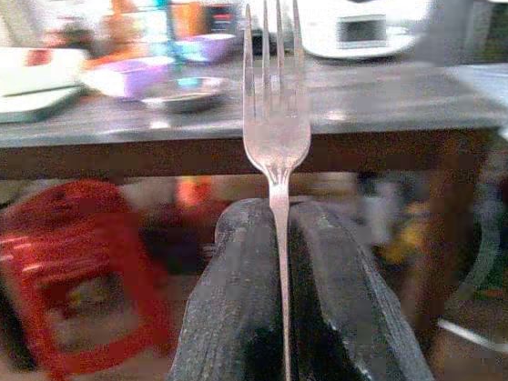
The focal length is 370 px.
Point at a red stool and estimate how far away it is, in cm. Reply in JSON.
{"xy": [73, 235], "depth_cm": 85.1}
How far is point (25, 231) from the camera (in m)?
0.874
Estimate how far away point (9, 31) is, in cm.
122.8
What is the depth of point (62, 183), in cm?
98.9
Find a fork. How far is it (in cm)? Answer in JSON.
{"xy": [278, 130], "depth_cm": 12.0}
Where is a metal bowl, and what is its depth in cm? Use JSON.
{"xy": [210, 88], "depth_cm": 67.2}
